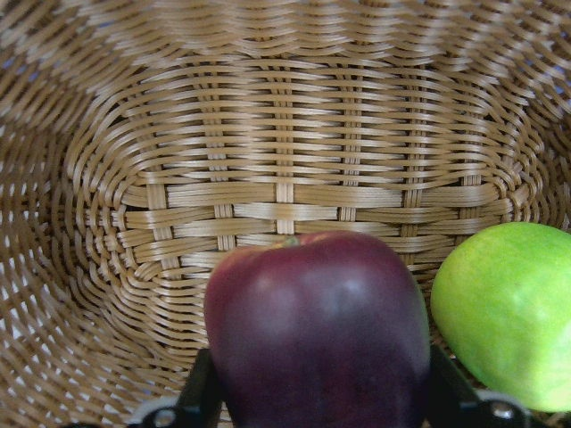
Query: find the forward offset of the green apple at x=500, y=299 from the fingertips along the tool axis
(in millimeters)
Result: Approximately 19 mm.
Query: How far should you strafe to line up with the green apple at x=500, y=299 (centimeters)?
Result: For the green apple at x=500, y=299: 7.9 cm to the right.
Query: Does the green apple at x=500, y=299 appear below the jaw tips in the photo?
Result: No.
